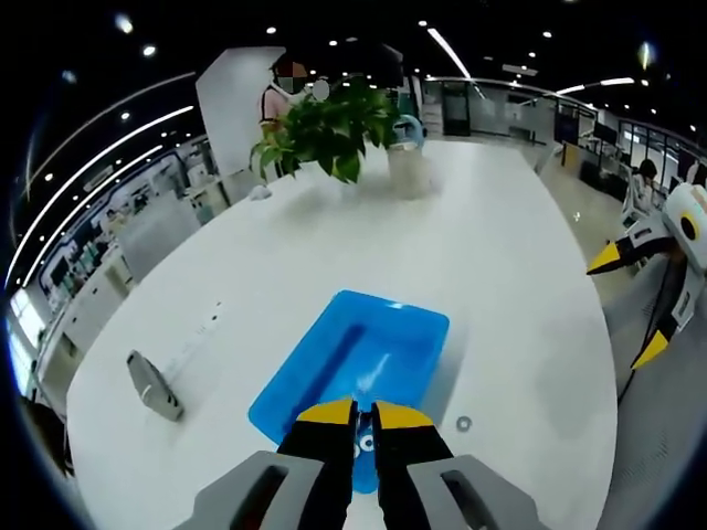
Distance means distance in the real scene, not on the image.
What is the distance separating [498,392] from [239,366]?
0.306 metres

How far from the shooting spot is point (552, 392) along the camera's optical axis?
16.7cm

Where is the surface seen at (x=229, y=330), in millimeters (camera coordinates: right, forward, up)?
(-209, 309, -68)

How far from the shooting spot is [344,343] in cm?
26.0

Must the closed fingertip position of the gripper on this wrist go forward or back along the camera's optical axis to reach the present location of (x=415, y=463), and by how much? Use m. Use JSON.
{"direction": "back", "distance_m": 0.060}

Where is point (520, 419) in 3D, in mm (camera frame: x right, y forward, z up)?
(149, 161, -128)

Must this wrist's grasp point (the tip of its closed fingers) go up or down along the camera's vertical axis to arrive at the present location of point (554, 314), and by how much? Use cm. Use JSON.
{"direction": "up", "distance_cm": 2.1}

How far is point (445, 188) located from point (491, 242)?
287 millimetres

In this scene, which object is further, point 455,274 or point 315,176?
point 315,176

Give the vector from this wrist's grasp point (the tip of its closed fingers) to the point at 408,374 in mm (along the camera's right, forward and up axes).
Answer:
(40, 109, -32)

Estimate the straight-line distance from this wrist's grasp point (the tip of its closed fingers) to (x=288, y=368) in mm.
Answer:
112

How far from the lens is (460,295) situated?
293 mm

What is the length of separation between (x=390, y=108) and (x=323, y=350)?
0.576 metres

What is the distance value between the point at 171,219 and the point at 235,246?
975 millimetres

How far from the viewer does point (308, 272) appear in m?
0.382

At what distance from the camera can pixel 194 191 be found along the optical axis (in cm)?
192.6

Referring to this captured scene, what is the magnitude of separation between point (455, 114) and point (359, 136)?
6.077 metres

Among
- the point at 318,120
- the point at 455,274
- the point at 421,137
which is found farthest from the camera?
the point at 421,137

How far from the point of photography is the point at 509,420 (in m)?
0.164

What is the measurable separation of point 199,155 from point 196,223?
2.828m

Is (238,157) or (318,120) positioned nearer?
(318,120)

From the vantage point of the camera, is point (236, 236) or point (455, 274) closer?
point (455, 274)

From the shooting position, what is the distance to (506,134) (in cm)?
426.4

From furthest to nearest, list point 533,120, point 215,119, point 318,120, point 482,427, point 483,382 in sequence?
point 533,120, point 215,119, point 318,120, point 483,382, point 482,427

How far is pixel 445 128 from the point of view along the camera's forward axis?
4.757 m

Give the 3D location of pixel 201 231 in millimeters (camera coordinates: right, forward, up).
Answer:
(-618, 702, 207)

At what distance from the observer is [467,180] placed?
0.616m
